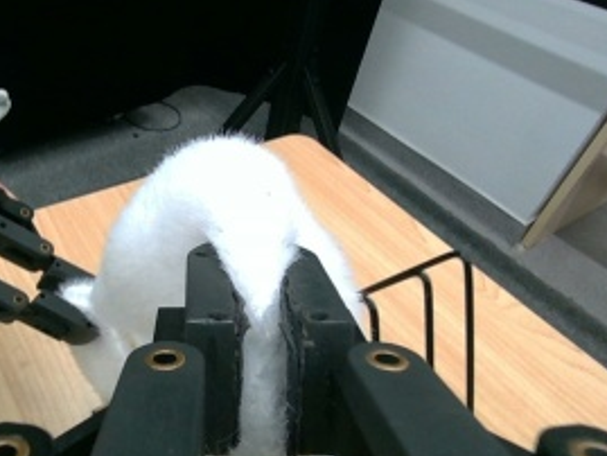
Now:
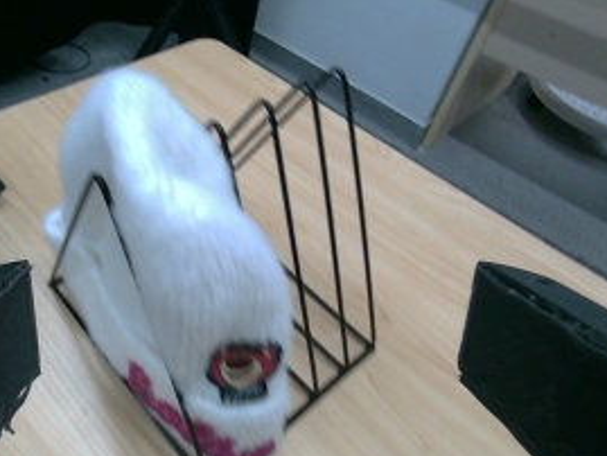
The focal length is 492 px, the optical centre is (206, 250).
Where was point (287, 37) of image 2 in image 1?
[383, 115]
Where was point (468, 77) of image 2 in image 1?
[583, 178]
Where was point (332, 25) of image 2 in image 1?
[432, 109]
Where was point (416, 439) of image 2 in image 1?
out of view
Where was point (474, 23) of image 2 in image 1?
[597, 124]
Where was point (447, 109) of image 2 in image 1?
[555, 209]
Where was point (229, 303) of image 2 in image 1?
out of view
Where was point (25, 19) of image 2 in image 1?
[126, 79]
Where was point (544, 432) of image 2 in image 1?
on the gripper
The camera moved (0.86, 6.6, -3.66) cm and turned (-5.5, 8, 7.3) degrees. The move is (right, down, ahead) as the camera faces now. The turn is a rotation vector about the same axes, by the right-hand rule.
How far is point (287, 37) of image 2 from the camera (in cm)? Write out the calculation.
In image 1: (383, 115)
Lens distortion: small
Corrected for the turn = (383, 115) rotated by (5.5, -8, -7.3) degrees = (292, 52)
Shift in y = 52 - 37 = 15 px
Pixels from centre = 52 - 250 = -198 px
Depth = (focal length * move down - pixels from centre * move ahead) / shift = (492 * 6.6 - (-198) * (-3.66)) / 15 = (3247.2 - 724.68) / 15 = 2522.52 / 15 = 168.2 cm
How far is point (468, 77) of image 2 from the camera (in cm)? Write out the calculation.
In image 1: (583, 178)
Lens distortion: small
Corrected for the turn = (583, 178) rotated by (5.5, -8, -7.3) degrees = (477, 97)
Shift in y = 97 - 77 = 20 px
Pixels from centre = 97 - 250 = -153 px
Depth = (focal length * move down - pixels from centre * move ahead) / shift = (492 * 6.6 - (-153) * (-3.66)) / 20 = (3247.2 - 559.98) / 20 = 2687.22 / 20 = 134.4 cm
